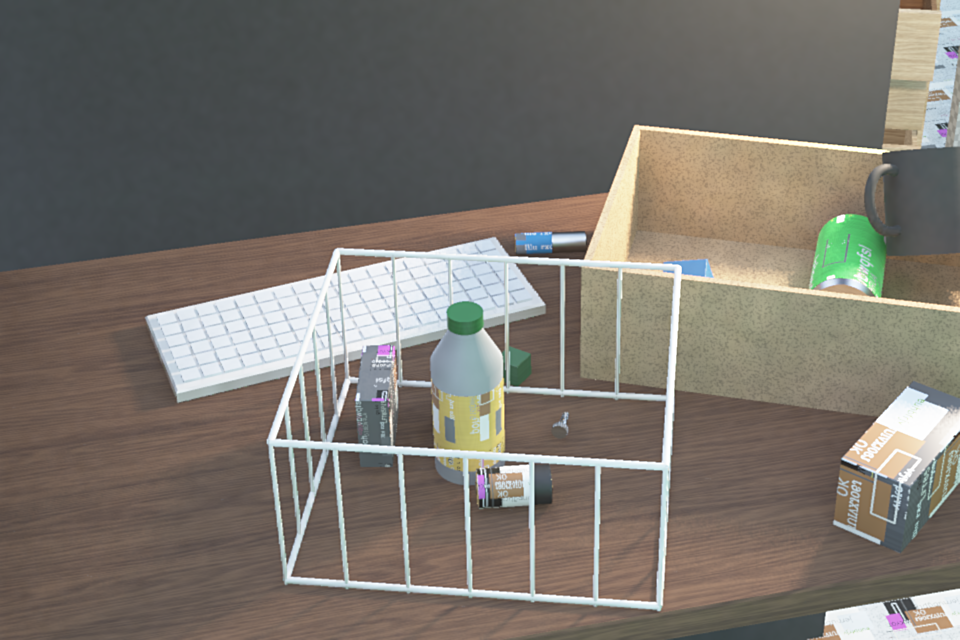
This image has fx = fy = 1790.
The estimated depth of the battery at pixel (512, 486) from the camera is 1.46 m.
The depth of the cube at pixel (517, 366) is 1.60 m.
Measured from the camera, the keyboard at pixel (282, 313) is 1.70 m away.
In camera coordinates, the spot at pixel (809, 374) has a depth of 1.56 m.
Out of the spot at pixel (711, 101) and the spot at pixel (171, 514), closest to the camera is the spot at pixel (171, 514).
